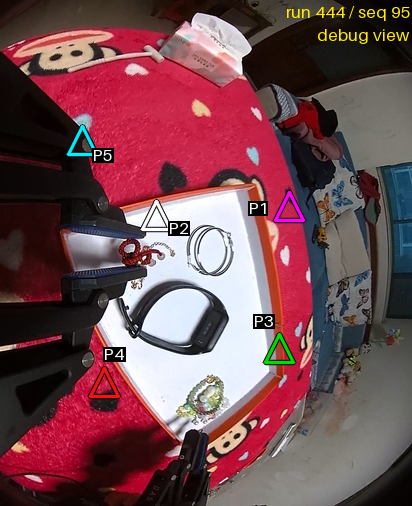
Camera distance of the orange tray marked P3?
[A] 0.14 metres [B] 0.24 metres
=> B
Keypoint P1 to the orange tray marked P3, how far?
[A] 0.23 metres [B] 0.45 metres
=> A
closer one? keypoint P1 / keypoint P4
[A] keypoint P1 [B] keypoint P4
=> B
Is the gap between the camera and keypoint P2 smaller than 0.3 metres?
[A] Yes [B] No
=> A
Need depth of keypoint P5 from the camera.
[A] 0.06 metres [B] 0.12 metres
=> A
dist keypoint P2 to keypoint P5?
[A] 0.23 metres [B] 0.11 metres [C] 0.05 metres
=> B
